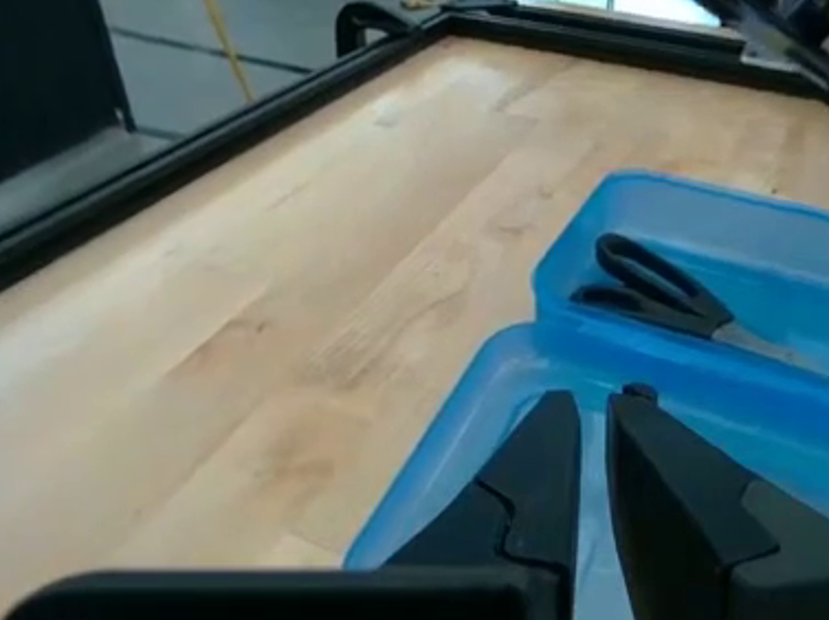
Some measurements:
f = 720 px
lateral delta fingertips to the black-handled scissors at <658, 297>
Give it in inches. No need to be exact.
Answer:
Right 2in
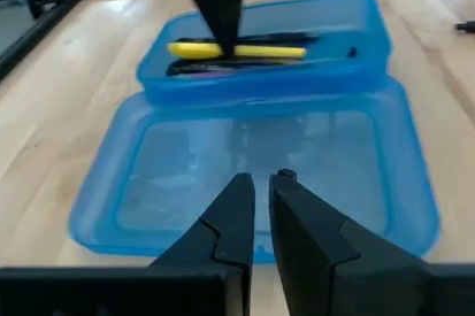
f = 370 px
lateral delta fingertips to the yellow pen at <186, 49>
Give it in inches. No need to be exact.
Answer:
Left 2in
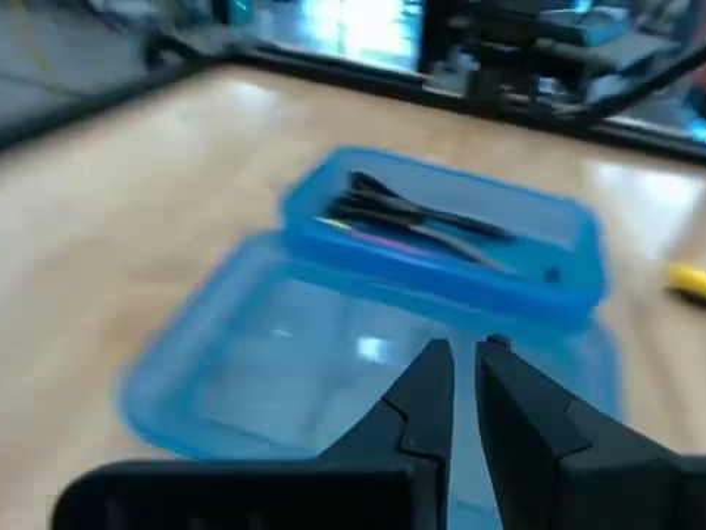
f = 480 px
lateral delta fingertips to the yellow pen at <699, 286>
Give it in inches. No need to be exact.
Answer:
Right 9in
